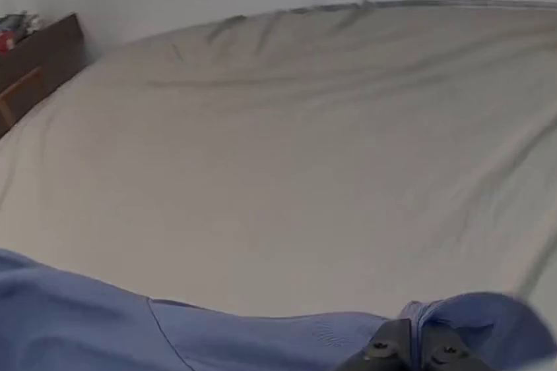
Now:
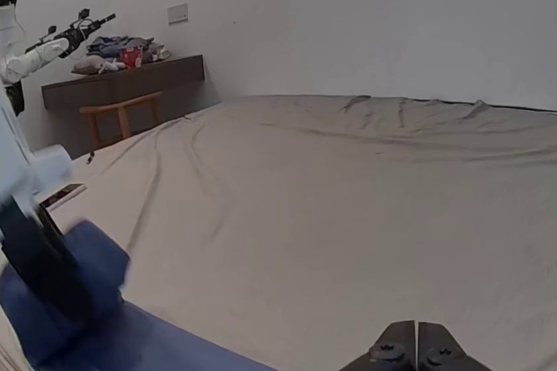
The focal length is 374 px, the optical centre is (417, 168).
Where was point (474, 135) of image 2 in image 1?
[338, 52]
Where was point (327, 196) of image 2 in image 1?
[128, 189]
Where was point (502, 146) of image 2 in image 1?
[366, 65]
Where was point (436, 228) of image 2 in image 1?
[221, 233]
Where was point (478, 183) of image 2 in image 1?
[306, 136]
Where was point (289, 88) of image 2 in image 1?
[162, 26]
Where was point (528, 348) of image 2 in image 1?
out of view
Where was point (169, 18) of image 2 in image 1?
out of view
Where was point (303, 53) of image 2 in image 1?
out of view
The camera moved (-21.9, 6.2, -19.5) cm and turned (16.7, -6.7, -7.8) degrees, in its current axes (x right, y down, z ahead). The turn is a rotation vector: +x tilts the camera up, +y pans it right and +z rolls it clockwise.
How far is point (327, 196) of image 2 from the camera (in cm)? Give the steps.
Same point in image 1: (128, 189)
Lens distortion: too large to triangulate
Depth by eye ≈ 67.1 cm
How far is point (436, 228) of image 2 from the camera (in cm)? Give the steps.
Same point in image 1: (221, 233)
Lens distortion: too large to triangulate
Depth by eye ≈ 56.3 cm
